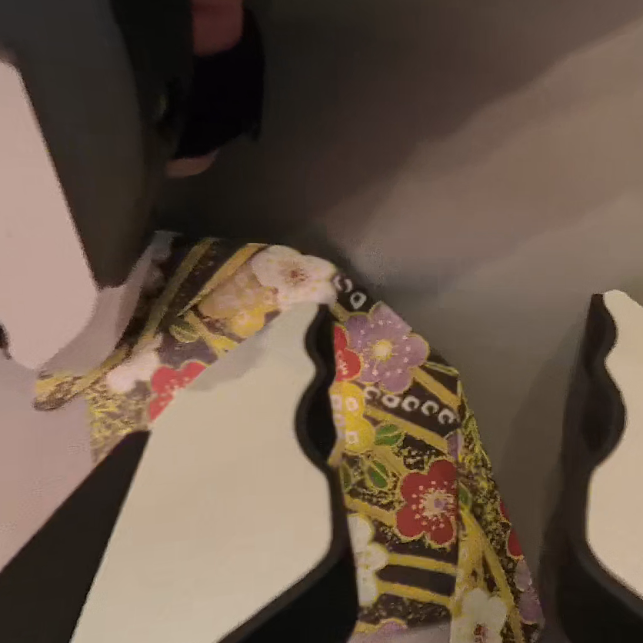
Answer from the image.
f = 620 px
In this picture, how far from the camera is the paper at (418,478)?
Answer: 142 mm.
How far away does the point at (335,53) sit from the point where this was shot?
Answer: 149 mm.
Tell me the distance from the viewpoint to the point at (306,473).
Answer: 84 mm.
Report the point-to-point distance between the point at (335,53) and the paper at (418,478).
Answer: 100 mm.
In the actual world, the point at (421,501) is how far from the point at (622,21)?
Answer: 119 mm.
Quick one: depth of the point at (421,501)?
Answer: 141 mm.
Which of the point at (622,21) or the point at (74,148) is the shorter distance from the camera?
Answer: The point at (74,148).
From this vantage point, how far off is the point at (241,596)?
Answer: 70 mm.
